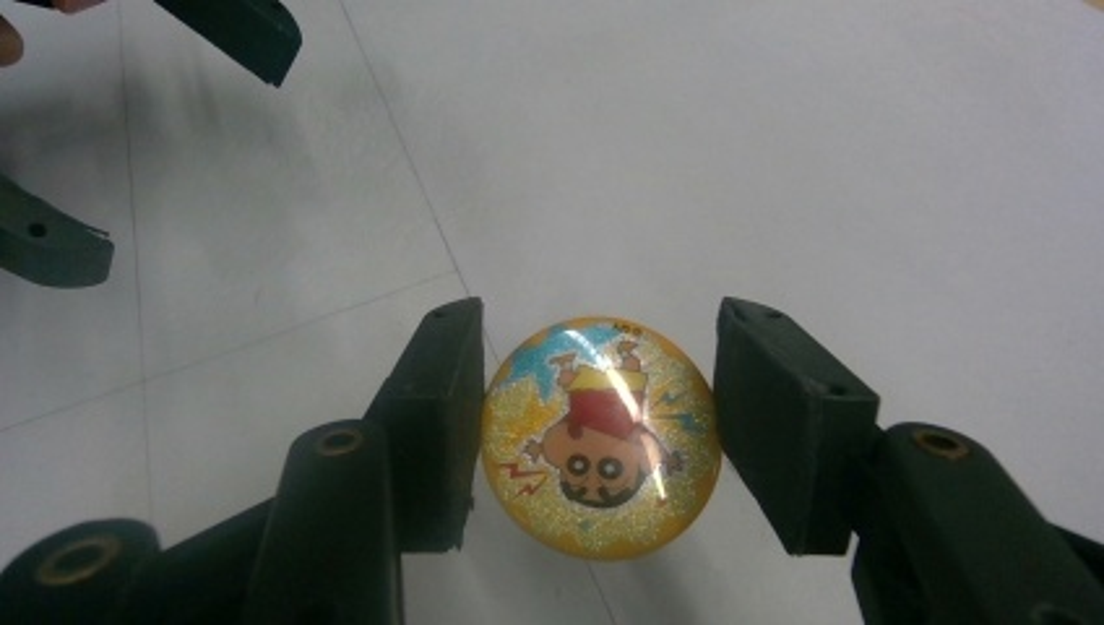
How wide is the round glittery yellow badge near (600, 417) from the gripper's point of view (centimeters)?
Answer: 3.5 centimeters.
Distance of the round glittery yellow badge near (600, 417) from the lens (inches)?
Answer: 3.3 inches.
